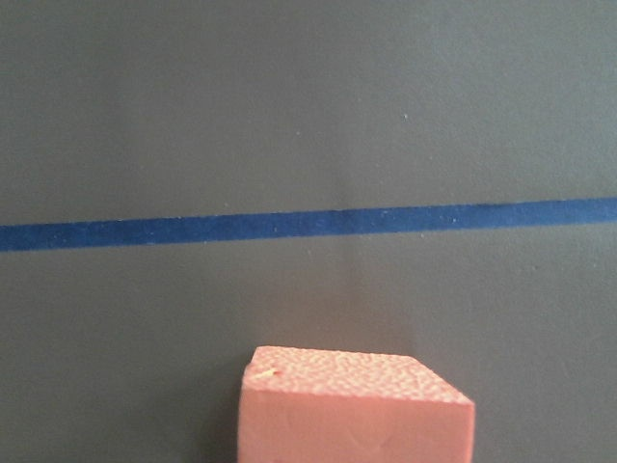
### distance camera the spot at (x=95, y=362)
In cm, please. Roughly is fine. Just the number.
17

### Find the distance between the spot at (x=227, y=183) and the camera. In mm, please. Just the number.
175

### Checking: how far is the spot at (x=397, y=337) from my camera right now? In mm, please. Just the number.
173

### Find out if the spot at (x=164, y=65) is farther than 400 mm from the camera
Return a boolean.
False

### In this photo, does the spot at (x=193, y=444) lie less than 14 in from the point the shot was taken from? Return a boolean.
True

